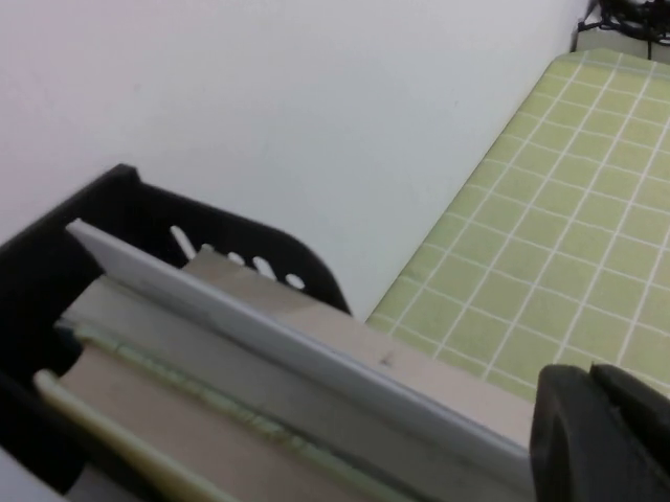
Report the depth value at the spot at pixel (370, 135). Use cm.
Roughly 40.2 cm from the viewpoint.
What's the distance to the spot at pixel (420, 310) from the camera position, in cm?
Somewhere near 51.1 cm.
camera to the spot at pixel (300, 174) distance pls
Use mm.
Depth: 345 mm.
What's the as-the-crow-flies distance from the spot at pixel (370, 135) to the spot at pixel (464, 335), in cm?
18.2 cm or so.
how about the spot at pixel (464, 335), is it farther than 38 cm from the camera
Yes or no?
yes
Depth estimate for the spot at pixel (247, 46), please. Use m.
I'd estimate 0.272 m.
